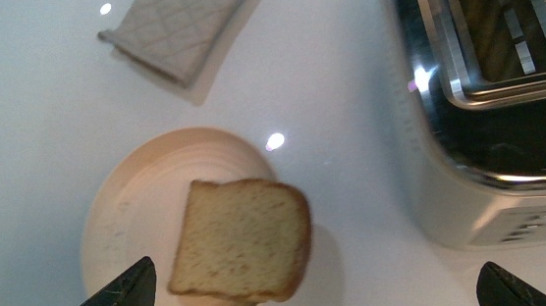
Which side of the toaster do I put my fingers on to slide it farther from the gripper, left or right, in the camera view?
left
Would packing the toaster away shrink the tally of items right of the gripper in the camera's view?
yes
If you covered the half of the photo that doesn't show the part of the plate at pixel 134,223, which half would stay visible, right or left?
left
